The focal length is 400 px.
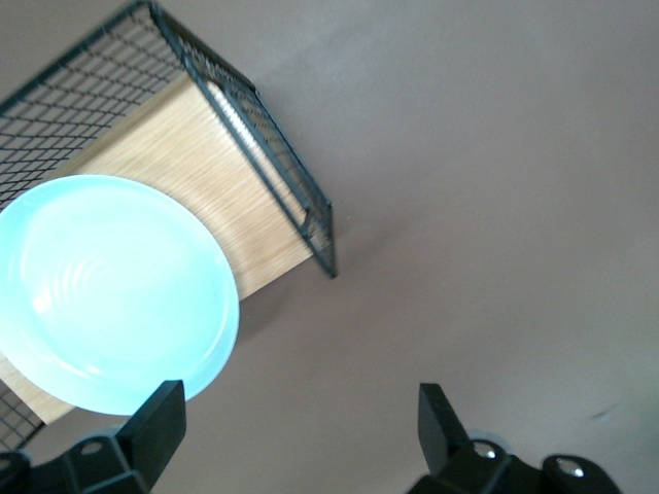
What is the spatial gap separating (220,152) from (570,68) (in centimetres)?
37.2

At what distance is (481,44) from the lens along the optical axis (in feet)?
1.324

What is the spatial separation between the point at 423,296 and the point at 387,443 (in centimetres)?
21.2

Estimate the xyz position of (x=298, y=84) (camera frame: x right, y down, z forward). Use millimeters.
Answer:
(-35, -170, 413)

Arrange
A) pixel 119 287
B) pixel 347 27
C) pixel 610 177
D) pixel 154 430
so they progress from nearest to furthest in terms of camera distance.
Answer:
pixel 154 430 < pixel 119 287 < pixel 347 27 < pixel 610 177

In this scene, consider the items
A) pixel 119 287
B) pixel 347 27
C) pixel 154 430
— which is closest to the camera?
pixel 154 430

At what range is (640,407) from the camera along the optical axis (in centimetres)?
52.0

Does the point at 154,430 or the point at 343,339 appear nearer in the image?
the point at 154,430

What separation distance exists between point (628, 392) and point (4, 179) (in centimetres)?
79.2

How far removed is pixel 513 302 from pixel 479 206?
12.8cm

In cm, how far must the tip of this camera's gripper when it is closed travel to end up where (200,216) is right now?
17.2

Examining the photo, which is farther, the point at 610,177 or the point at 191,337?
the point at 610,177

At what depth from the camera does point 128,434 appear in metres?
0.114

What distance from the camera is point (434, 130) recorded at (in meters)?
0.426

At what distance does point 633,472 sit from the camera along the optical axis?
548mm

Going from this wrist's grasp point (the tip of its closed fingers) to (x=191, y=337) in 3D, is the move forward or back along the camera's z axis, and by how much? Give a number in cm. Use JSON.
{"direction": "forward", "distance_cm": 14.4}

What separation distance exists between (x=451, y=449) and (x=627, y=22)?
483 mm

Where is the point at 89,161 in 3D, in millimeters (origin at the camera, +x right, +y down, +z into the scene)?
(-171, -62, 278)

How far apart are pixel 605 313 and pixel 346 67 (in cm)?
42.4

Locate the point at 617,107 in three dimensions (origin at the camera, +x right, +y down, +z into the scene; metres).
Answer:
(0.304, -0.150, 0.420)

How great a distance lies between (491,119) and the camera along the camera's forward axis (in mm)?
423

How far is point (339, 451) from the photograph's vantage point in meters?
0.531

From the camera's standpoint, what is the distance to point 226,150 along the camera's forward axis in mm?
276

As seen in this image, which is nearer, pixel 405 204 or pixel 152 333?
pixel 152 333

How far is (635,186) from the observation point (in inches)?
17.45

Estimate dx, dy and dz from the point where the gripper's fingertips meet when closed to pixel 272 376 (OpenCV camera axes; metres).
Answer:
(-0.064, 0.101, 0.337)

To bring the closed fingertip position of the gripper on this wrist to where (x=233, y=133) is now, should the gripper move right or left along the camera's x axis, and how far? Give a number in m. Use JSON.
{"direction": "left", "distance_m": 0.042}
